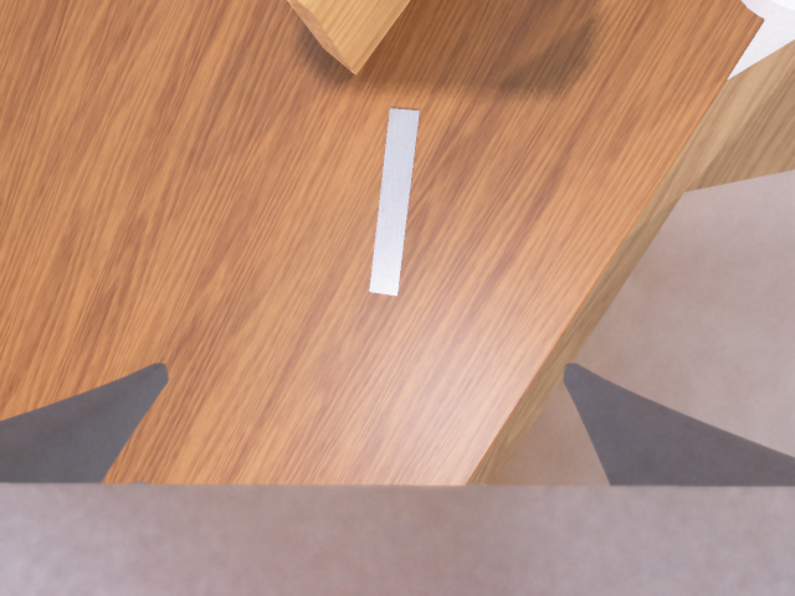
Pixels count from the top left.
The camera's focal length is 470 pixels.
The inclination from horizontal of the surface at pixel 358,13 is 90 deg.
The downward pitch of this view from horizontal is 79 deg.
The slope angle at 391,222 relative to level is 0 deg.
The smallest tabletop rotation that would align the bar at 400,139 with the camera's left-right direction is 83 deg.
